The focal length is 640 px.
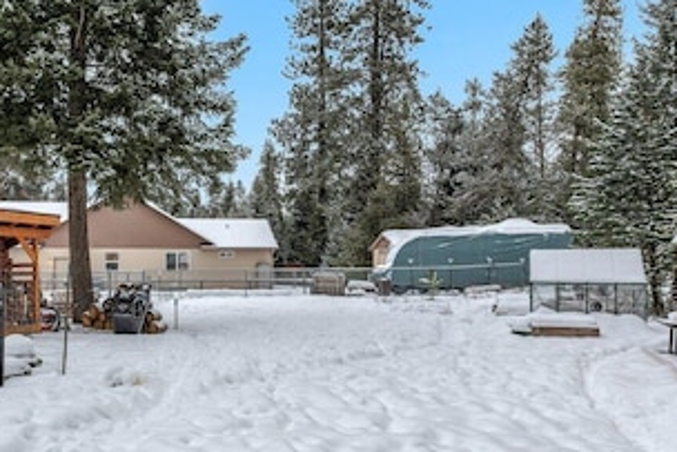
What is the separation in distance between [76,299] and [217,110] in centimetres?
505

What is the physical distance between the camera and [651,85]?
22.9 m

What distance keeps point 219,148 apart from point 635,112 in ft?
51.5

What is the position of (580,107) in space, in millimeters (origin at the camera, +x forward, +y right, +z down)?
(35156, 11990, -5951)

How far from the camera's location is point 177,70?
12602mm

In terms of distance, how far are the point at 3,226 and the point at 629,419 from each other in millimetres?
10218

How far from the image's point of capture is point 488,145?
40.7m

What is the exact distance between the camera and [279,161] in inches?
1721

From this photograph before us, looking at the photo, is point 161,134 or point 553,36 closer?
point 161,134

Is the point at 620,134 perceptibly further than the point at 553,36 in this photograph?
No

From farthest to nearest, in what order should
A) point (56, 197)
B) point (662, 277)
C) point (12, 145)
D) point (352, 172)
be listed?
point (56, 197) > point (352, 172) > point (662, 277) > point (12, 145)

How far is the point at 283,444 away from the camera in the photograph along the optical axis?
5.05m

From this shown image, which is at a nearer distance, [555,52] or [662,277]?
[662,277]

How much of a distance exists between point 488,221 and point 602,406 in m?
32.5

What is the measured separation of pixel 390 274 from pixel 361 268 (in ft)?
16.0

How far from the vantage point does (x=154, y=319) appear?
42.0 feet

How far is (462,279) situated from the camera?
29.1 m

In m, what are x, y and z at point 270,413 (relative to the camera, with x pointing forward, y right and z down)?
(6.18, -0.69, 1.85)

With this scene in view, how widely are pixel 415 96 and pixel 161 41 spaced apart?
2758 centimetres

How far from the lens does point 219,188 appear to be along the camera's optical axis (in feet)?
43.6

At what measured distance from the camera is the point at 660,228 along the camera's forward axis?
21366 mm

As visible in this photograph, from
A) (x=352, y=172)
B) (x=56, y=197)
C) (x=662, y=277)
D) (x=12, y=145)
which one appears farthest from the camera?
(x=56, y=197)

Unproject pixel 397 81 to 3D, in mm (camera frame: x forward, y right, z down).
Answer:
(38317, 3144, -8343)
